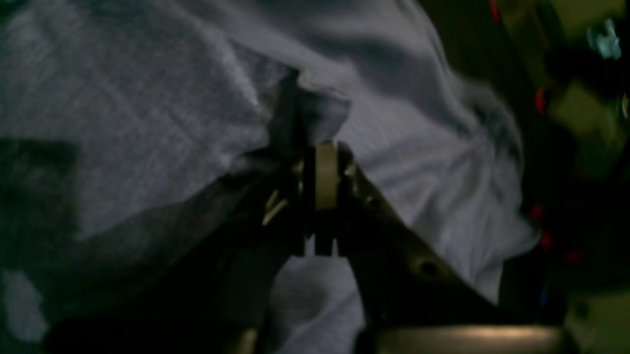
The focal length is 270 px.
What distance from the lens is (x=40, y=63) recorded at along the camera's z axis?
10.8 centimetres

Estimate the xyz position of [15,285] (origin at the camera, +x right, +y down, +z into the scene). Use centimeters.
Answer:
(-10.5, 3.6, 8.9)

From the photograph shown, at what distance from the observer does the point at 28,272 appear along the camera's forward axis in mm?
92

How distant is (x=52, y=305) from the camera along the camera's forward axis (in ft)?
0.296

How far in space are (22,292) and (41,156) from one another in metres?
0.048

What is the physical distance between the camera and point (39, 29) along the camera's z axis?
11.1cm

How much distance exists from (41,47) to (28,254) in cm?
8.5

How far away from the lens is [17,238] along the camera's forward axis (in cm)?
9.3

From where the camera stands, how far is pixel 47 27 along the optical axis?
112 mm

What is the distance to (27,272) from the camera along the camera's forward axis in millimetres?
92

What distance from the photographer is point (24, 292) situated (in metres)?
0.090

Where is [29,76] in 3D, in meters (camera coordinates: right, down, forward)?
(-0.117, -0.042, 0.105)

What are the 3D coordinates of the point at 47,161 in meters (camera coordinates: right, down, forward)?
(-0.102, -0.007, 0.098)

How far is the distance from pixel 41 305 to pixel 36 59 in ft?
0.318

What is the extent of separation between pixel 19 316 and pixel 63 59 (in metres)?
0.101

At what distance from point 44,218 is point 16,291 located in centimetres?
2.5

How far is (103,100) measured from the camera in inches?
4.34
